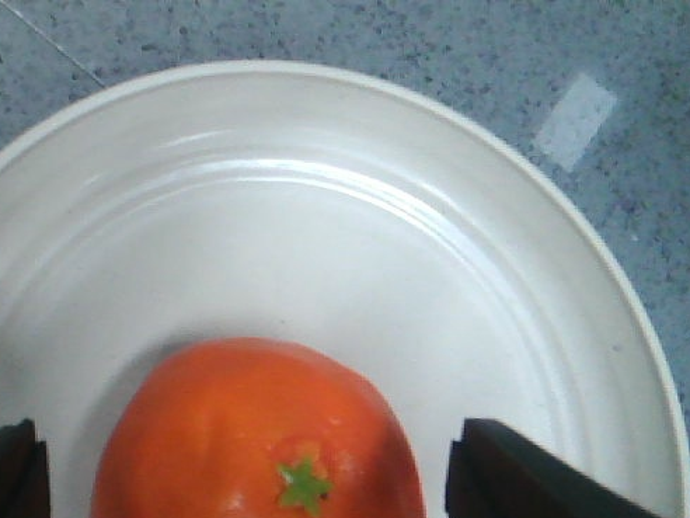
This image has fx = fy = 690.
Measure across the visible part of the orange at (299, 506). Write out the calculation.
Physical span: about 6.5 cm
Opposite edges: (93, 506), (422, 506)
Apparent span = 422 - 93 = 329 px
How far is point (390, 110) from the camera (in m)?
0.190
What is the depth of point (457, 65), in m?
0.228
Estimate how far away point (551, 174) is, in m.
0.225
